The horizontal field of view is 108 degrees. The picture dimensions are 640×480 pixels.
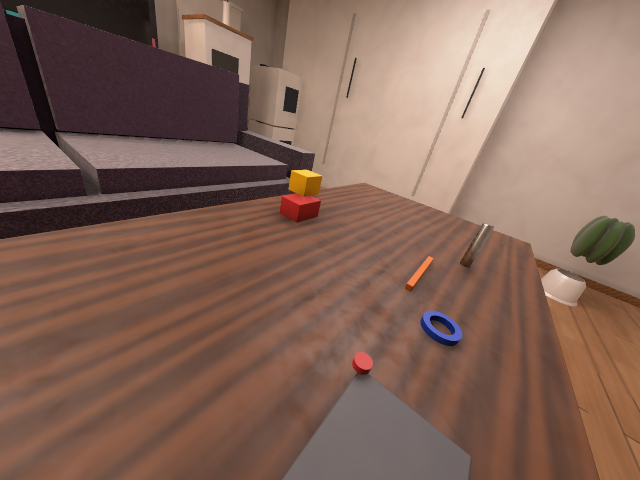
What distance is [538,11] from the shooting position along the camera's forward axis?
6.653 feet

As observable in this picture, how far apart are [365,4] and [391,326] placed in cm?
389.4

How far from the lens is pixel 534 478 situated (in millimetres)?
195

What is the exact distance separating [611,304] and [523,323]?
319.6cm

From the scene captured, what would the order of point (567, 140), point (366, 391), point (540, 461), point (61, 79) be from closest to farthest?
point (366, 391)
point (540, 461)
point (61, 79)
point (567, 140)

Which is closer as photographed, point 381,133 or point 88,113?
point 88,113

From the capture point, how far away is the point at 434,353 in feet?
0.947

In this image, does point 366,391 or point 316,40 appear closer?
point 366,391

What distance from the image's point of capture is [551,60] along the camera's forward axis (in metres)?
2.300

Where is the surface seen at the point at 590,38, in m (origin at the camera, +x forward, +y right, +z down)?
(2.128, 2.466, -1.837)

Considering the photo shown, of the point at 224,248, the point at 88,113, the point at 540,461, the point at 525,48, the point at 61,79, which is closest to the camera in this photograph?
the point at 540,461

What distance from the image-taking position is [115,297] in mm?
263

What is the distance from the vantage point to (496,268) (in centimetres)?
55.0

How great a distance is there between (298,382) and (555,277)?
2.909m

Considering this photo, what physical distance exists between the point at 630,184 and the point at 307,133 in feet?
12.177

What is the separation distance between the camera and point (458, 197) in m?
3.074

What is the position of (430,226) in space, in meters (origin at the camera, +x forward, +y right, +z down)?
(0.722, 0.342, -0.042)

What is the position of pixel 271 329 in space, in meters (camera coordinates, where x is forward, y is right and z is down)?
(0.269, -0.056, 0.103)

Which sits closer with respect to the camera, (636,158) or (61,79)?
(61,79)

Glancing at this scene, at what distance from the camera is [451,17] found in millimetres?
2377

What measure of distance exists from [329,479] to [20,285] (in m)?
0.360

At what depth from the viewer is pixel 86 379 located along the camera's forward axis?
7.48 inches

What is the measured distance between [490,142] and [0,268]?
3.614 meters
